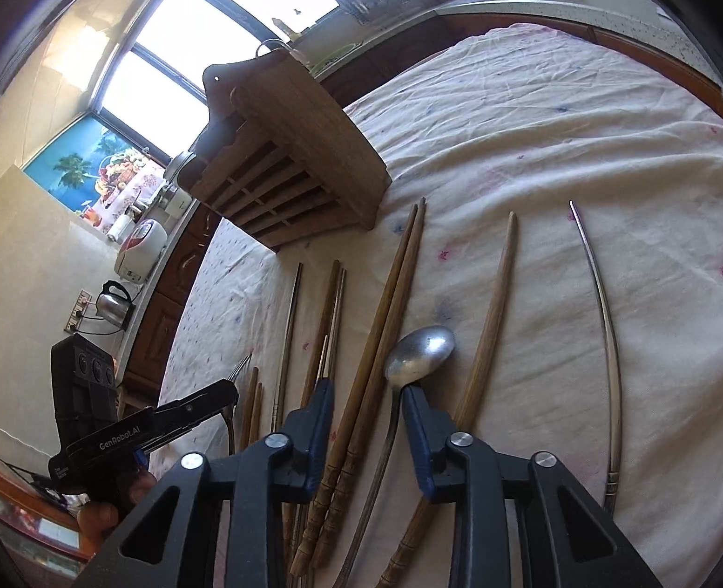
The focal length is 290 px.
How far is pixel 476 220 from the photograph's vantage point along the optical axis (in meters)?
0.146

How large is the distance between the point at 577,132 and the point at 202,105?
231.6 centimetres

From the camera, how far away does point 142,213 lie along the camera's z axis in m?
1.437

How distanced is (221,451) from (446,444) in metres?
0.199

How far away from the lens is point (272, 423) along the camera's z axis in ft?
0.536

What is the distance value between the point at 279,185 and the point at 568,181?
185 millimetres

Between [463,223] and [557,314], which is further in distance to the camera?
[463,223]

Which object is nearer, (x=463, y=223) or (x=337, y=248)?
(x=463, y=223)

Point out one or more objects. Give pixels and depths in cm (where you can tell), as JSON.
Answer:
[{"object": "laid-out chopsticks", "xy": [384, 305], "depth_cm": 15.6}, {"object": "kettle", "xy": [113, 303]}, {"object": "spoon", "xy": [419, 353], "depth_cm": 12.0}]

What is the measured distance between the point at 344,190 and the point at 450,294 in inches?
4.01

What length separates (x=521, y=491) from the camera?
58mm

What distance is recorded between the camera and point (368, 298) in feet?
0.557

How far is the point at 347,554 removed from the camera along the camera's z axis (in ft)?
0.300

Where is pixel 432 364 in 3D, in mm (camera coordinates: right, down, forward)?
(30, 29, 115)

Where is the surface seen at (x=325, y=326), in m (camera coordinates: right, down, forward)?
(-0.023, 0.020, 0.180)

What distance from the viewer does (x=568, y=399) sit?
7.8 cm

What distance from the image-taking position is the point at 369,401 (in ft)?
0.426

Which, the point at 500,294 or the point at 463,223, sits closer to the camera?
the point at 500,294
